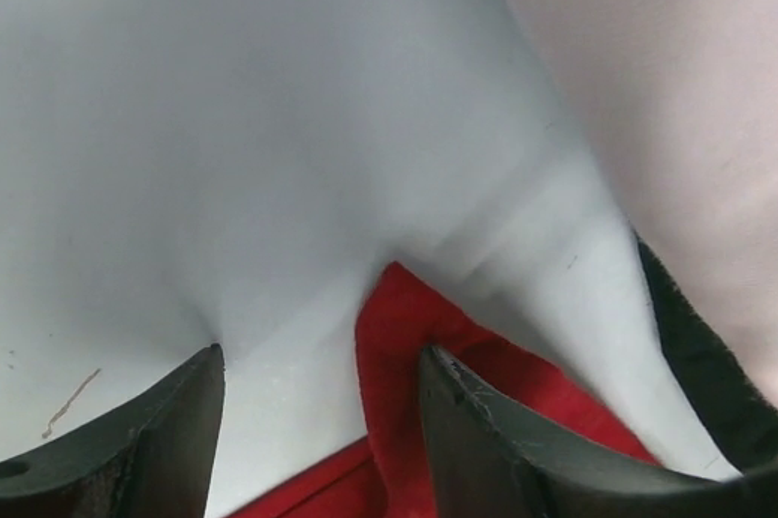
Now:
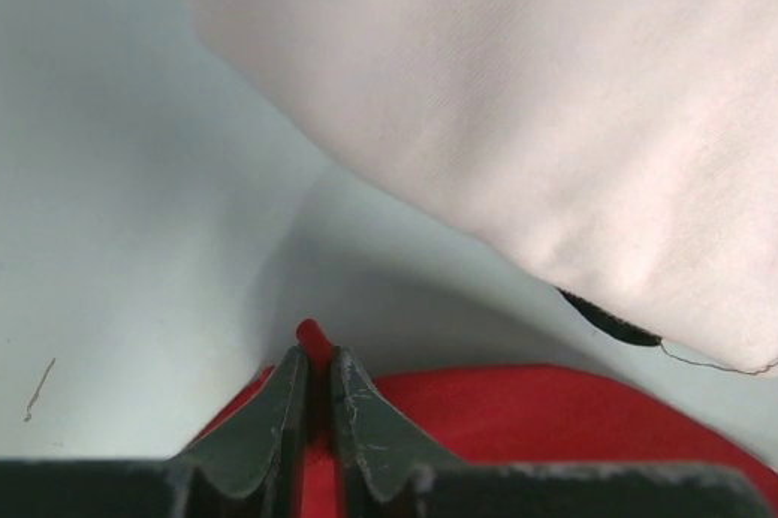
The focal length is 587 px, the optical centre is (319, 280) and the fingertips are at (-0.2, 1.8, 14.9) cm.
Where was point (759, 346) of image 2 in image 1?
out of view
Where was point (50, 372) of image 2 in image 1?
[89, 383]
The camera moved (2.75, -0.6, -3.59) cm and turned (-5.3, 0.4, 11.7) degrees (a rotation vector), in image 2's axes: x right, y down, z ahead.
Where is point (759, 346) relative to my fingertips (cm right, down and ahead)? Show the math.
In image 1: out of view, so can't triangulate
Depth ≈ 13.8 cm
Right of the camera ≈ 10.5 cm
Down from the camera ≈ 1.6 cm
Offset = (right, down, depth) - fingertips = (10.5, 1.6, 13.8) - (-0.2, 1.8, 14.9) = (10.7, -0.2, -1.1) cm
Would closing now pinch that exact spot? no
